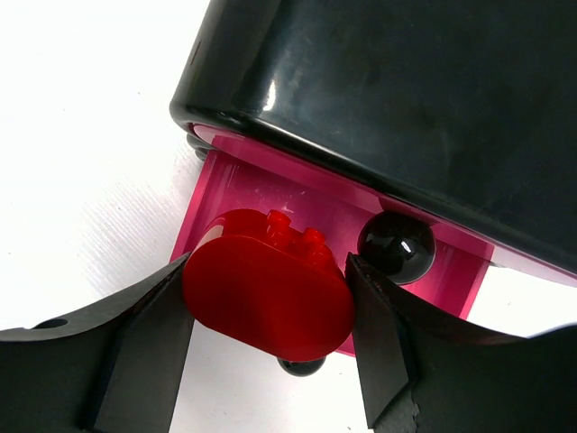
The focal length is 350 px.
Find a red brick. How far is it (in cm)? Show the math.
Pixel: (270, 302)
Opposite edges: (196, 248), (352, 316)
Apparent size = sqrt((352 - 196)**2 + (316 - 248)**2) = 170 px
Actual size ~ 5.8 cm
Depth = focal length * actual size / apparent size = 350 * 5.8 / 170 = 11.9 cm
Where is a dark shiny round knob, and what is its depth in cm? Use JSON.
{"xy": [397, 245], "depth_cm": 13.6}
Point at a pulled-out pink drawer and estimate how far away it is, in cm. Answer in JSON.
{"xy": [216, 185], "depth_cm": 19.0}
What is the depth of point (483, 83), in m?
0.11
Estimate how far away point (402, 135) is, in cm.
10.5
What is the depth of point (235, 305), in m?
0.12
